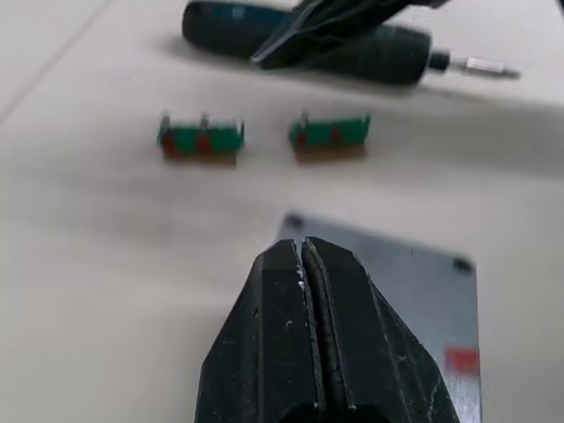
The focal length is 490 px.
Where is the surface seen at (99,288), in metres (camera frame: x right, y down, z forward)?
(-0.081, 0.034, 0.214)

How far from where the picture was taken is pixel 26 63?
330mm

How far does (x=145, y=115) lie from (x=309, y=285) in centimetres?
25.3

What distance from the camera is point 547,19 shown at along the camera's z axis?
1.543ft

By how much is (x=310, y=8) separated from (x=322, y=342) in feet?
0.556

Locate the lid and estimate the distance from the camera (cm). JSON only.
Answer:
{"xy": [403, 293], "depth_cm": 17.1}

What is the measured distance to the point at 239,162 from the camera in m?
0.283

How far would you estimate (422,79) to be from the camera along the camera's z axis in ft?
1.211

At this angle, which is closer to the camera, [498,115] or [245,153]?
[245,153]

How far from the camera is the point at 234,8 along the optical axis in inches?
13.38

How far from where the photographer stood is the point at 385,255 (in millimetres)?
181

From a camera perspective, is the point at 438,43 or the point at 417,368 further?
the point at 438,43

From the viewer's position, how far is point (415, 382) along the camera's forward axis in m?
0.062

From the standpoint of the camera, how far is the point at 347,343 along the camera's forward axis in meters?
0.063

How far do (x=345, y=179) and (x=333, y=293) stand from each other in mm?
218

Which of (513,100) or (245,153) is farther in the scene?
(513,100)

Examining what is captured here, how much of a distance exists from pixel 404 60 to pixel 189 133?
0.164m

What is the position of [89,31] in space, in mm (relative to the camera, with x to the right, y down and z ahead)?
(-147, -137, 366)
